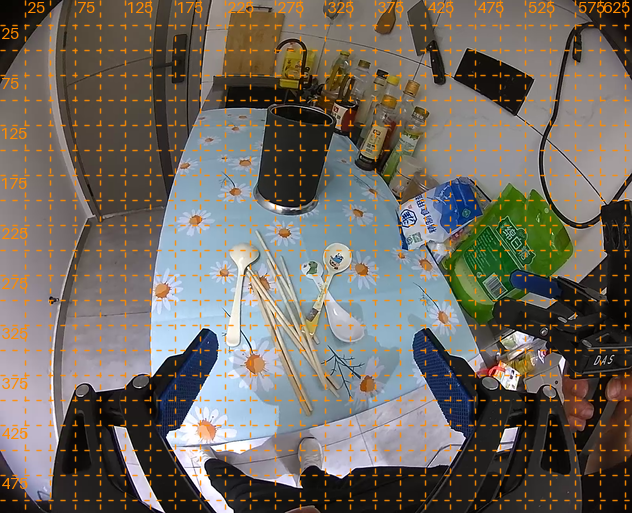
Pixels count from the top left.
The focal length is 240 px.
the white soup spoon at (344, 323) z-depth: 30.0 cm
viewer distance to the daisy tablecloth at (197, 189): 40.2 cm
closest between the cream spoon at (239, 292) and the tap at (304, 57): the cream spoon
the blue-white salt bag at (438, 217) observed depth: 41.2 cm
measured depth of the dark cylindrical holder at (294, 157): 33.2 cm
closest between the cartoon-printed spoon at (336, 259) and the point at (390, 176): the cartoon-printed spoon at (336, 259)
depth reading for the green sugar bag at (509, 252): 29.6 cm
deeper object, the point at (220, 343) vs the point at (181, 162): the point at (181, 162)
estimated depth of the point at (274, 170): 35.7 cm
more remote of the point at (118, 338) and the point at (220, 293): the point at (118, 338)
